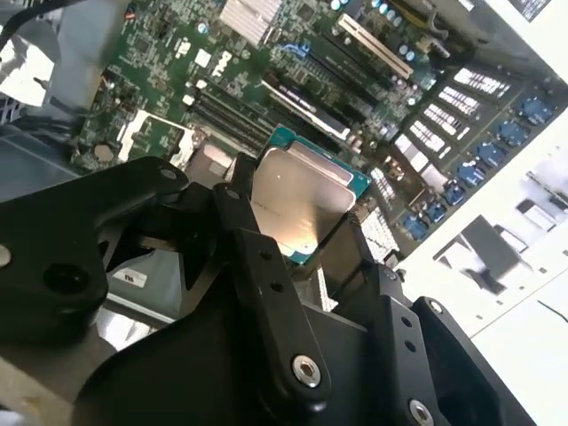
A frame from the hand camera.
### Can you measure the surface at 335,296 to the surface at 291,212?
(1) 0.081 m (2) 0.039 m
2

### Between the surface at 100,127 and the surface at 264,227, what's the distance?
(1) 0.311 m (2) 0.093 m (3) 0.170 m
1

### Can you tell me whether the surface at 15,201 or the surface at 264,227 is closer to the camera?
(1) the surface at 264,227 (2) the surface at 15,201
2

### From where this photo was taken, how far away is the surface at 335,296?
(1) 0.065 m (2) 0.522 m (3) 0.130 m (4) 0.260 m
3

